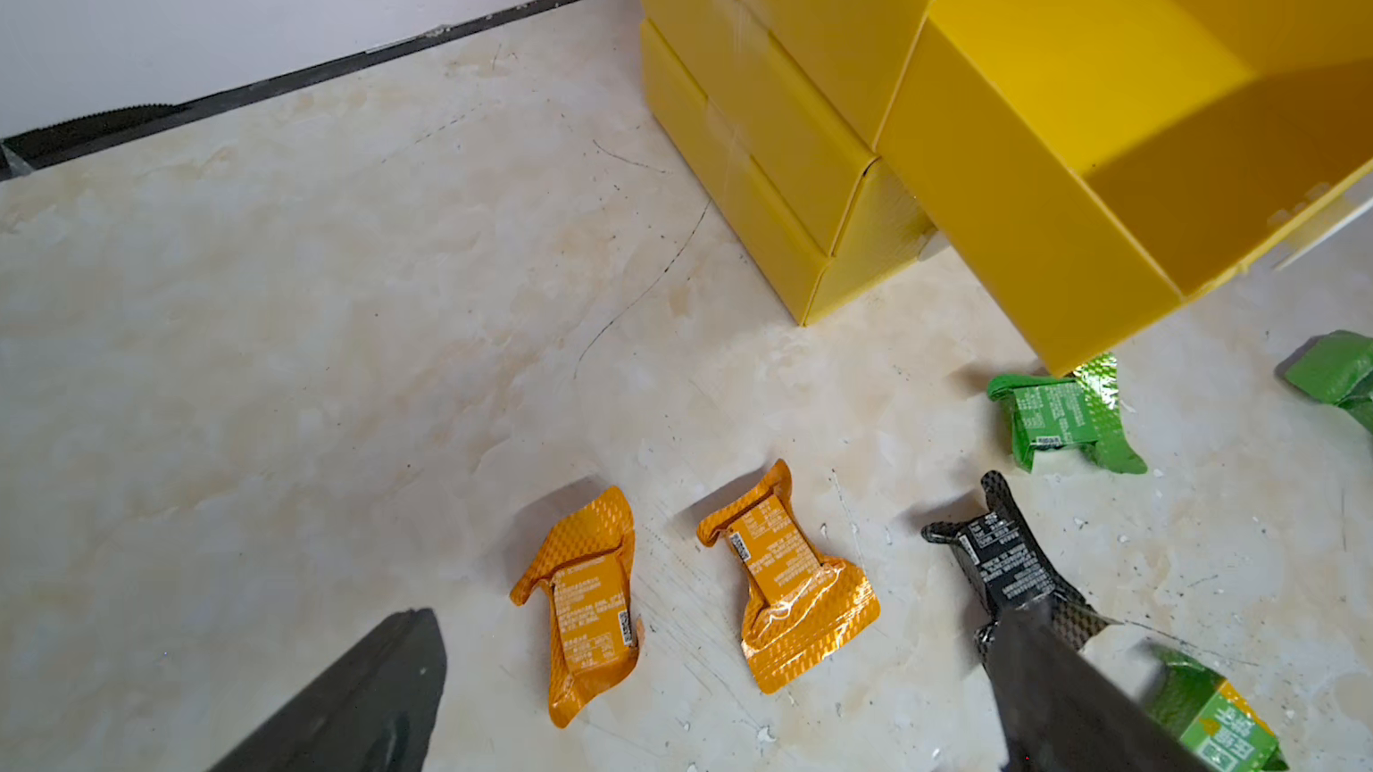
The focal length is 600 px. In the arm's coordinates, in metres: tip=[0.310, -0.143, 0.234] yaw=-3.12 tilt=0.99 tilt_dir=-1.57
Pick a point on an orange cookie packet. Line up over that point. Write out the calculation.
Orange cookie packet: at (811, 596)
Spot straight below the gripper: (689, 664)
Error right in the image ≈ 0.061 m
Error up in the image ≈ 0.028 m
Image right, in the arm's axes = (cos(yaw), sin(yaw)) = (cos(-3.12), sin(-3.12)) = (-1.000, -0.022)
Image up, in the arm's axes = (-sin(yaw), cos(yaw)) = (0.022, -1.000)
Move = error right × image right + error up × image up = 0.061 × (-1.000, -0.022) + 0.028 × (0.022, -1.000) = (-0.060, -0.029) m
Target = tip + move = (0.310, -0.143) + (-0.060, -0.029) = (0.250, -0.172) m
Length of the move = √((-0.060)² + (-0.029)²) = 0.067 m
Lined up to begin with (within 0.02 m)? 0.067 ≥ 0.02, so no
